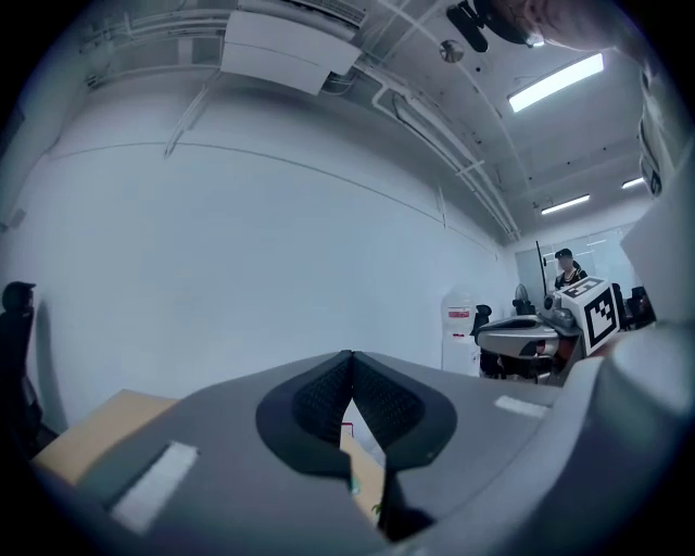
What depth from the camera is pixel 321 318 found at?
85.0 centimetres

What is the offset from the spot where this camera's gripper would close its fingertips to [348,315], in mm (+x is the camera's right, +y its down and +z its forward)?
(-20, 184, 819)

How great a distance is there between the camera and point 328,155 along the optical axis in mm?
1065

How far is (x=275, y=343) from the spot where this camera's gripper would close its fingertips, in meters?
0.76

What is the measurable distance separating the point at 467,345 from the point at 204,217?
2007mm

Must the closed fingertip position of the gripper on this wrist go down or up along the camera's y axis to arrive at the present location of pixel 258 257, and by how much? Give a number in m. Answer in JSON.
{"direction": "up", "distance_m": 0.135}

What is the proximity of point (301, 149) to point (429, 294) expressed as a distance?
5.016ft

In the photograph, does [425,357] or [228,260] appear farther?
[425,357]

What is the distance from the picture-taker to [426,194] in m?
1.65

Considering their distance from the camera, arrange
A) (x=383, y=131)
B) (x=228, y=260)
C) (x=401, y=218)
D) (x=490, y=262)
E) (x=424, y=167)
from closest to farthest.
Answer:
(x=228, y=260), (x=401, y=218), (x=383, y=131), (x=424, y=167), (x=490, y=262)

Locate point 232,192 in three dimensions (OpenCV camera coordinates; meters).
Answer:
(-0.627, -0.438, 0.715)

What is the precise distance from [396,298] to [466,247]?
1.61 m

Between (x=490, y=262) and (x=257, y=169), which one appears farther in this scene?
(x=490, y=262)

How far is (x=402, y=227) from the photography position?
1.32 metres

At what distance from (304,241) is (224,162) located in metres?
0.69

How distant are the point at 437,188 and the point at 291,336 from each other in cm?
226.8

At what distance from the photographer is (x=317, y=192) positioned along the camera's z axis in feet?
3.19

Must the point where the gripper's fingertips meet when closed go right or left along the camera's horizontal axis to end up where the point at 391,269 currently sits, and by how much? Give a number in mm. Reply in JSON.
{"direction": "right", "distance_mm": 291}

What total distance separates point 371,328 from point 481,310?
5.471 feet

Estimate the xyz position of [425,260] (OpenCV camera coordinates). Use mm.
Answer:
(675, -130, 1400)

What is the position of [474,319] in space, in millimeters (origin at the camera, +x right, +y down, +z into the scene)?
(1155, 425, 1291)

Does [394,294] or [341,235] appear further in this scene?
[394,294]

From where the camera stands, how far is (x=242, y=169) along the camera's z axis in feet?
2.47

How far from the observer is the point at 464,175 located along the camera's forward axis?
1.61 metres

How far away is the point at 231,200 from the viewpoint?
70.9cm

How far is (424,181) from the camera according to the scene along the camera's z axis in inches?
66.44

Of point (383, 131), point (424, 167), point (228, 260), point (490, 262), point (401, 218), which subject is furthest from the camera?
point (490, 262)
